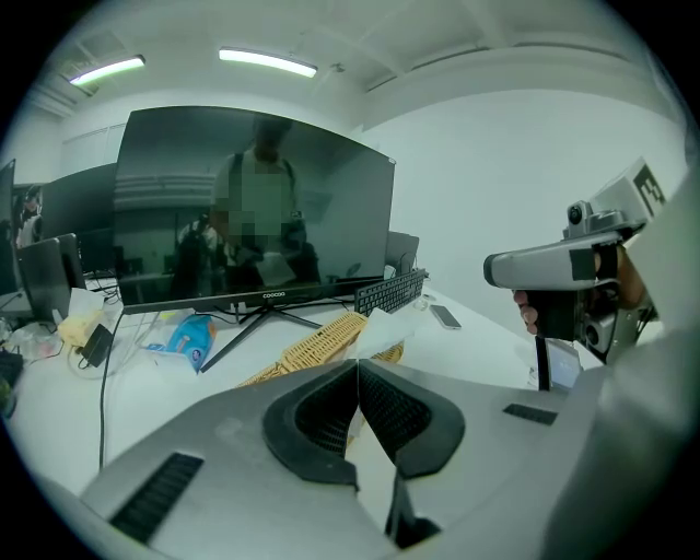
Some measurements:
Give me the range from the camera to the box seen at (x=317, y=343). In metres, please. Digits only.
0.23
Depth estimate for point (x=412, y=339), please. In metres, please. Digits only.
0.42
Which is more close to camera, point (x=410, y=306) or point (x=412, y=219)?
point (x=410, y=306)
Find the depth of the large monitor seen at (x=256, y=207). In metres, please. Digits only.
0.25
